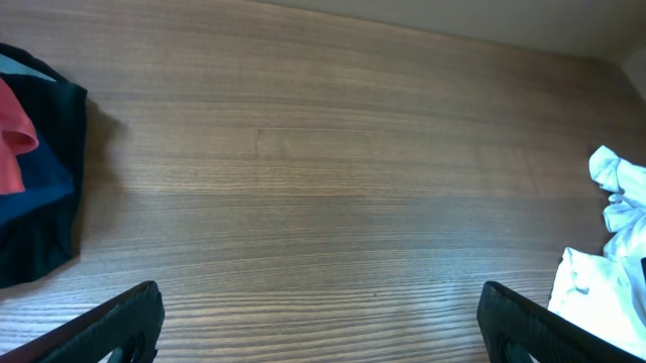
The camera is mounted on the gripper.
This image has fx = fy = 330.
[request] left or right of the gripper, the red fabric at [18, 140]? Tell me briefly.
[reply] left
